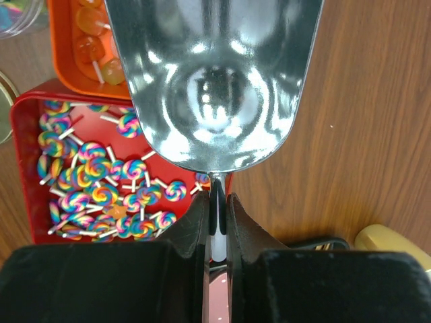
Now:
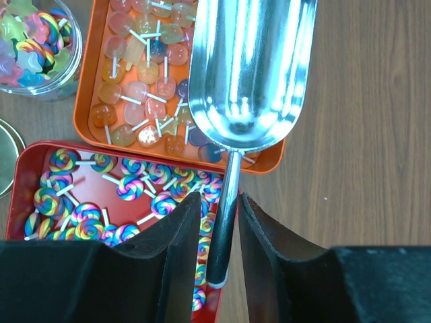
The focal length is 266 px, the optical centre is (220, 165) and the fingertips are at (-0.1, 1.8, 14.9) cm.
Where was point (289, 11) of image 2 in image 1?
out of view
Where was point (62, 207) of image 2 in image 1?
[68, 148]
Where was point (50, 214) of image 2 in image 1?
[58, 156]
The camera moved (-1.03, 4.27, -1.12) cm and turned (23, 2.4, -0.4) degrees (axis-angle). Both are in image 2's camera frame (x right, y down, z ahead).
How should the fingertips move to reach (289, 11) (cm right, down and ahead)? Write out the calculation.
In image 1: out of view, so can't triangulate
Depth by eye ≈ 13.0 cm
Right of the camera = (x − centre x) × depth ÷ focal length = (289 − 220) × 13.0 ÷ 266 = 3.4 cm
Down from the camera = (y − centre y) × depth ÷ focal length = (11 − 165) × 13.0 ÷ 266 = -7.5 cm
From the fingertips = (right, down, depth) − fingertips = (3.4, -7.5, 13.0) − (-0.1, 1.8, 14.9) = (3.5, -9.3, -1.9) cm
Would closing now pinch that exact spot? no
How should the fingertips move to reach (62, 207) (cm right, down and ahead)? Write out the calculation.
In image 1: (68, 148)
Lens distortion: small
With the camera's turn undone = (68, 148) rotated by (-23, -2.4, 0.4) degrees = (43, 258)
Shift in y = 258 − 207 = 51 px
Pixels from centre = 258 − 165 = 93 px
Depth = (focal length × move down − pixels from centre × move ahead) ÷ shift = (266 × 4.27 − 93 × (-1.12)) ÷ 51 = (1135.82 − (-104.16)) ÷ 51 = 1239.98 ÷ 51 = 24.3 cm
Right of the camera ≈ -14.6 cm
Down from the camera ≈ 3.9 cm
From the fingertips = (right, down, depth) − fingertips = (-14.6, 3.9, 24.3) − (-0.1, 1.8, 14.9) = (-14.5, 2.1, 9.4) cm
Would closing now pinch that exact spot? no
